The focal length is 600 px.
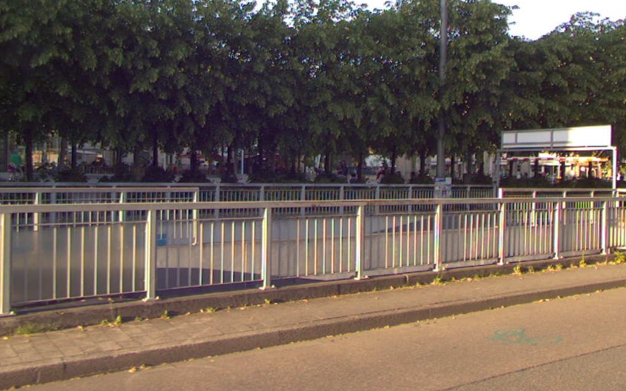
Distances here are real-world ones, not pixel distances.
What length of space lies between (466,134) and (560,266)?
1343 cm

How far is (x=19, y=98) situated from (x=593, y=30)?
2124 cm

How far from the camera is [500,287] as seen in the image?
25.8 ft

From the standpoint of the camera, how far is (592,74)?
24635 millimetres

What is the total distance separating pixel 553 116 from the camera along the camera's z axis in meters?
24.0

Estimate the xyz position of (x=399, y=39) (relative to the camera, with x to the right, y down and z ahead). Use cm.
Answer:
(298, -528, 2143)

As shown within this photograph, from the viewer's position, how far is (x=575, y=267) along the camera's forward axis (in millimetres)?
9542

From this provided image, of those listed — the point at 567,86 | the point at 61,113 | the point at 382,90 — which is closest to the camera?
the point at 61,113

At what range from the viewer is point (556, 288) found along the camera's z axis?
27.5ft

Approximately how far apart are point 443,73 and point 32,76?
45.7 ft

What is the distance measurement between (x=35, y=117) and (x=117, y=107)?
2348 millimetres

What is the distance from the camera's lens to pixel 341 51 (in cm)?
2135

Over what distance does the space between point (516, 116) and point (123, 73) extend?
47.2 ft

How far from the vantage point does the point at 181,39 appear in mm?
17472

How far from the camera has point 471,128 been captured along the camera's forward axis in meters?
22.3

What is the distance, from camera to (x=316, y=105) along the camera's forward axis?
20474 mm

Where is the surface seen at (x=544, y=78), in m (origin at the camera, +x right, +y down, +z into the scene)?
(8.74, -4.35, 24.11)

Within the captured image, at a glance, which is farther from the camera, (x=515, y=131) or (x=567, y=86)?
(x=567, y=86)

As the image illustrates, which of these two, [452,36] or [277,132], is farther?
[452,36]

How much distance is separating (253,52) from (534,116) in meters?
11.4

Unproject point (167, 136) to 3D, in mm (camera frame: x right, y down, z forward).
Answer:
(-4546, -1767, 18276)

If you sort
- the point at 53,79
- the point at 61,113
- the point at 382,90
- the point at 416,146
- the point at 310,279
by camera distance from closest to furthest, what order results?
the point at 310,279 → the point at 53,79 → the point at 61,113 → the point at 382,90 → the point at 416,146
